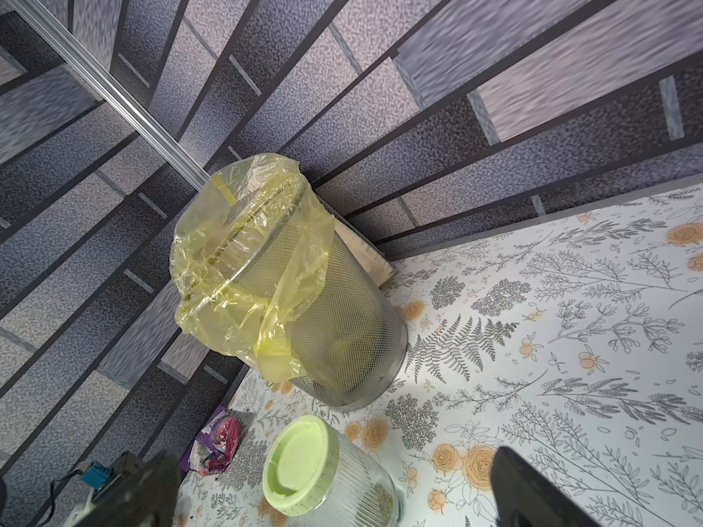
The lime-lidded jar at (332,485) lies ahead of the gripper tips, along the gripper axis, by 0.112 meters.
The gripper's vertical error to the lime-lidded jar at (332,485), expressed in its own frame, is 0.180 meters down.
